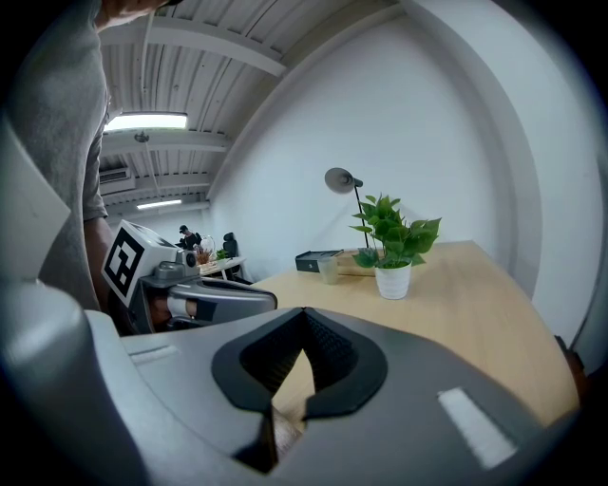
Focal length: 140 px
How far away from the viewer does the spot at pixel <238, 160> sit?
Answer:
That's 7 feet.
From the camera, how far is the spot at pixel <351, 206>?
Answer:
Its depth is about 3 feet.
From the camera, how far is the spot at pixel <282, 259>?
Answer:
I'd estimate 6 feet.
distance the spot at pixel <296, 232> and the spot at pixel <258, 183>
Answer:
Best guess: 3 feet.
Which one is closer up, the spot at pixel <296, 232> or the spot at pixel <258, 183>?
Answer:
The spot at pixel <296, 232> is in front.
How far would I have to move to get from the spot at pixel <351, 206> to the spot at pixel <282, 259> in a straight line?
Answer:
About 4 feet.
